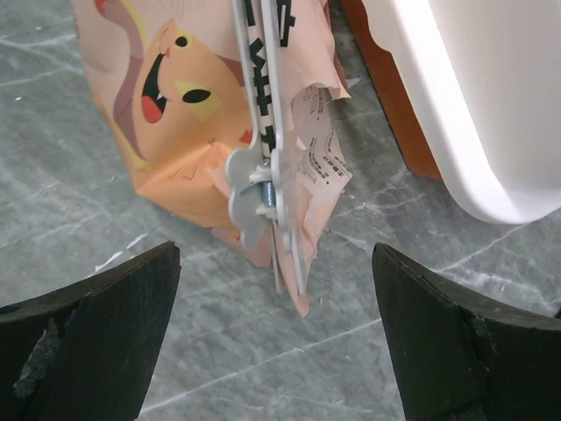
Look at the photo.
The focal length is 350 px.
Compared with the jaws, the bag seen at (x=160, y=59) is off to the left.
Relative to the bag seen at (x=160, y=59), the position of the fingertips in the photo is lower.
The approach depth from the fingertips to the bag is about 8cm.
